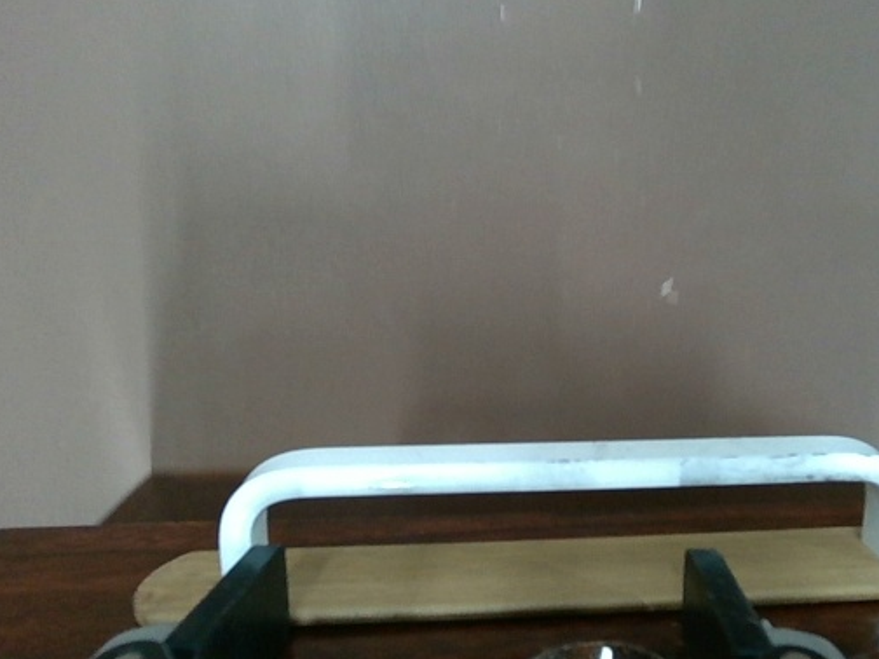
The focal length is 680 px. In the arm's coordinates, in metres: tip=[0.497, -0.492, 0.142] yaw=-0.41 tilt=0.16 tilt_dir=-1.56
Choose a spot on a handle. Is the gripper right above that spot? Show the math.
Handle: pixel (714, 462)
Where the gripper would land: (484, 584)
Offset right in the image ≈ 0.055 m
Offset up in the image ≈ 0.031 m
Image right, in the arm's axes = (cos(yaw), sin(yaw)) = (cos(-0.41), sin(-0.41)) = (0.917, -0.399)
Image up, in the arm's axes = (-sin(yaw), cos(yaw)) = (0.399, 0.917)
Move = offset right × image right + offset up × image up = 0.055 × (0.917, -0.399) + 0.031 × (0.399, 0.917) = (0.063, 0.006) m
Goal = tip + move = (0.497, -0.492) + (0.063, 0.006) = (0.560, -0.486) m
Distance to move = √(0.063² + 0.006²) = 0.063 m
Lined up (within 0.02 m)? 0.063 ≥ 0.02, so no
